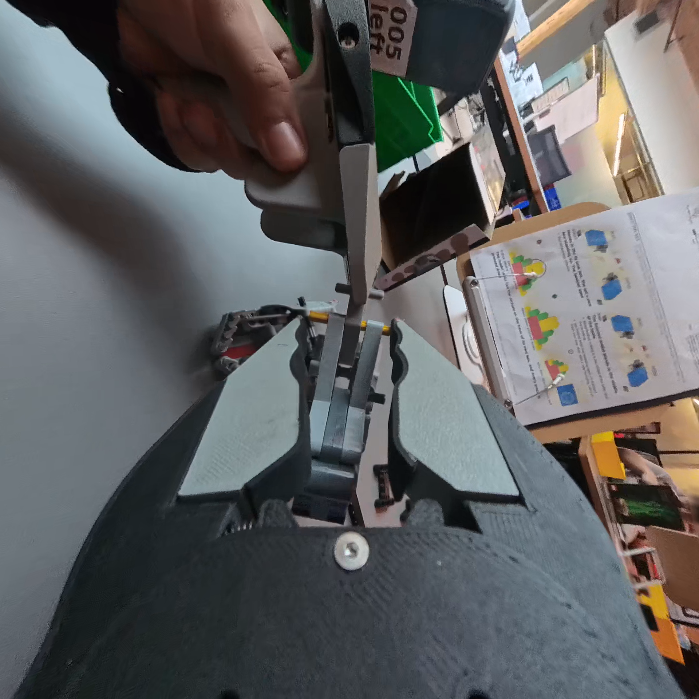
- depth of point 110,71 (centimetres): 14
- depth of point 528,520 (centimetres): 6
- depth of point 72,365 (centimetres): 15
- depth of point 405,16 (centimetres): 15
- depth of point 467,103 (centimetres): 421
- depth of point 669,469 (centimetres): 392
